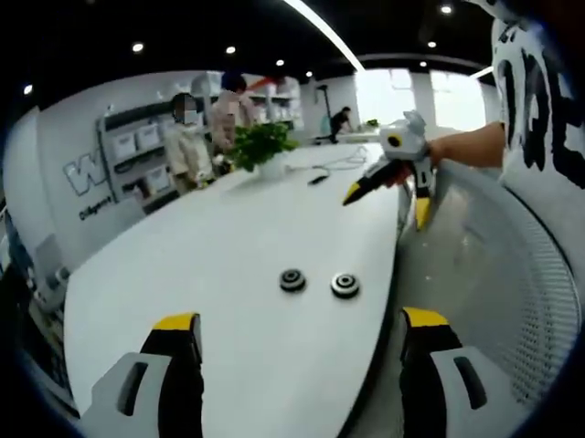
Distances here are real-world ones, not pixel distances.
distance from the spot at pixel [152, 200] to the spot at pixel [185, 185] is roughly 102.4cm
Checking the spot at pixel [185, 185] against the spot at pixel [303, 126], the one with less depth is the spot at pixel [185, 185].
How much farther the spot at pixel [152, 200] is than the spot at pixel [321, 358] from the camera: 156.2cm.
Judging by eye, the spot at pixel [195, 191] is 114.9cm from the camera.
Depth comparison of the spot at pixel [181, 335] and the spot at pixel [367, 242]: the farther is the spot at pixel [367, 242].
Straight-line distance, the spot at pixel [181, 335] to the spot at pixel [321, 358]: 18.6cm.
